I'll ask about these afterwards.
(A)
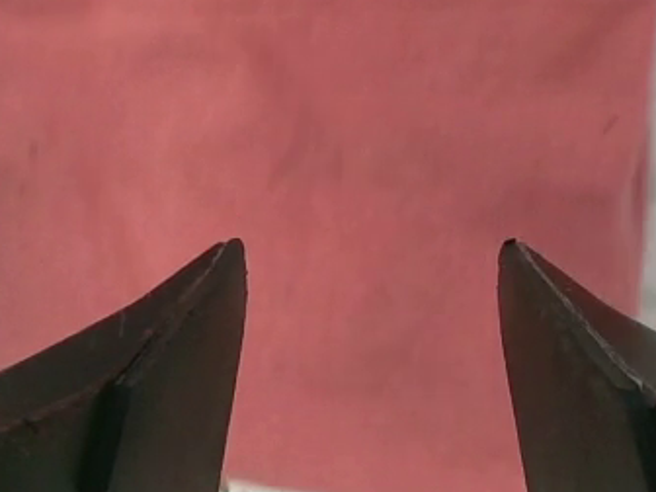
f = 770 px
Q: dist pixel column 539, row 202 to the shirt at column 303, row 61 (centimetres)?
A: 8.2 centimeters
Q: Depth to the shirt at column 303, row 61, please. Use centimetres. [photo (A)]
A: 23.0 centimeters
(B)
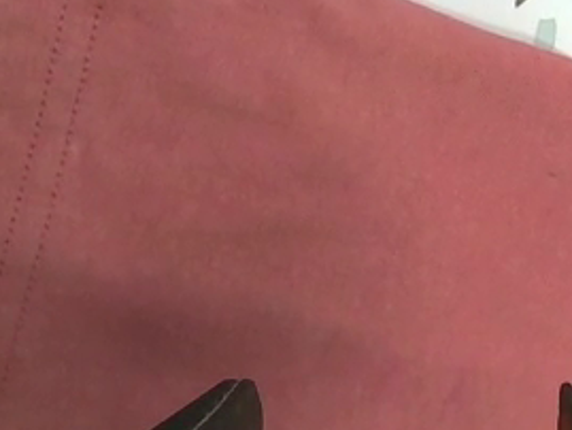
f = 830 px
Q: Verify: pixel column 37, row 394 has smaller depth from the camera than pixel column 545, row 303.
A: yep
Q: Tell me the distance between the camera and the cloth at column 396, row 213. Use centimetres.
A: 20.8 centimeters
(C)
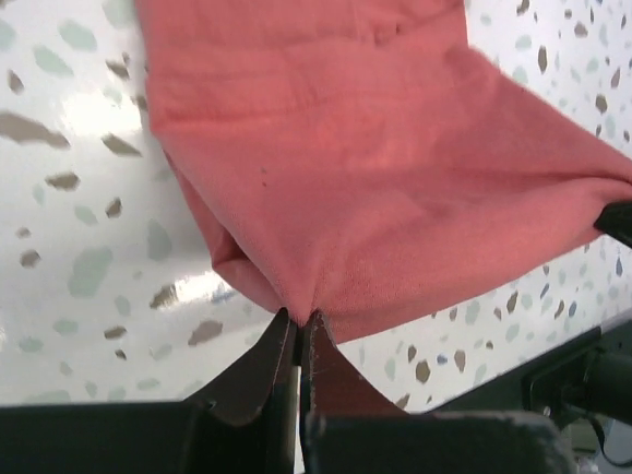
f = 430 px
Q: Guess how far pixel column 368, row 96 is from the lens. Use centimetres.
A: 26.4 centimeters
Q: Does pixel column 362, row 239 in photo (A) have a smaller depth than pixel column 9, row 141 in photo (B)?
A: nope
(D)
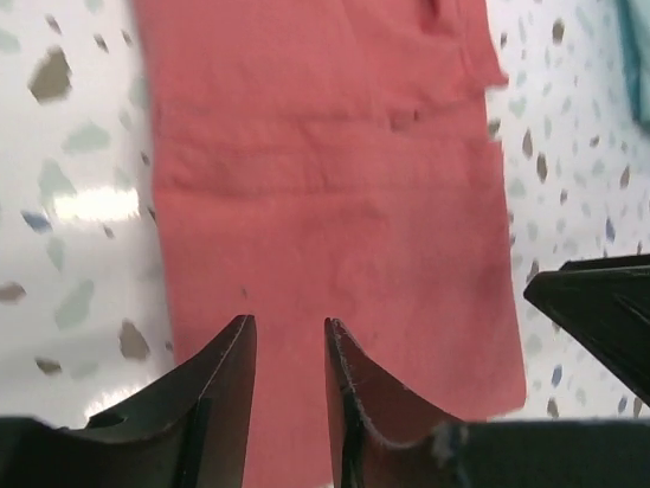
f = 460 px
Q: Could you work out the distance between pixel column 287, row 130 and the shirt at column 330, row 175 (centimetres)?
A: 3.4 centimeters
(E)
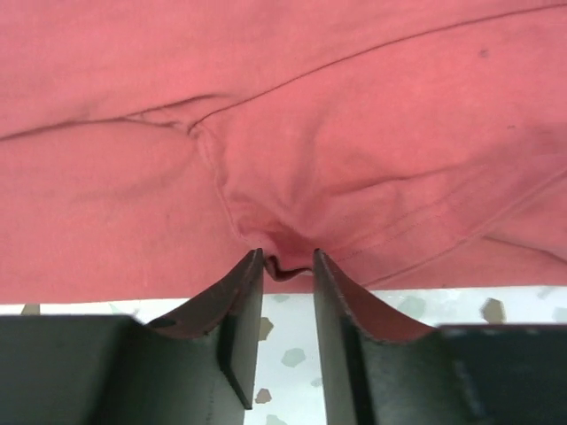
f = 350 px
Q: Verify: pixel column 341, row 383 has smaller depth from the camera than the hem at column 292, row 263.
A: yep
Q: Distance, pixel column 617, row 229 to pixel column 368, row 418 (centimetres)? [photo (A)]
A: 10.2 centimeters
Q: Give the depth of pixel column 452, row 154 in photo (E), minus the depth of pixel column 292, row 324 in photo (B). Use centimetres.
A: -3.4 centimeters
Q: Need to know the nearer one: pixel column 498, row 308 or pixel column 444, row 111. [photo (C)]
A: pixel column 444, row 111
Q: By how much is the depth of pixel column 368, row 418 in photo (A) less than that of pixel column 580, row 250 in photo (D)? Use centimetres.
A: 12.9 centimeters
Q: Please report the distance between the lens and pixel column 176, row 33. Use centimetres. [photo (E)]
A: 18.3 centimeters
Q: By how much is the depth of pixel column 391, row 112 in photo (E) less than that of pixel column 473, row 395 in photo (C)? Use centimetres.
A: 18.1 centimeters
